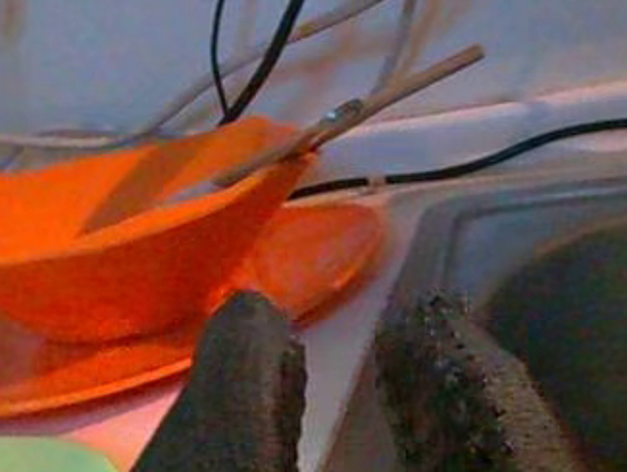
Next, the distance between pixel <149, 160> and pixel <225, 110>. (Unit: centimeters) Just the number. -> 6.1
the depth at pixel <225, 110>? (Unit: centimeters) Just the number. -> 44.1
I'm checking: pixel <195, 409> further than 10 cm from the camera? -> nope
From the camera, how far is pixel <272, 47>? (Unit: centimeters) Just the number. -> 39.1
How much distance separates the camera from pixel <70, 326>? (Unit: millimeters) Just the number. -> 283
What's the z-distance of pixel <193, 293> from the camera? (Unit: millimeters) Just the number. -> 295
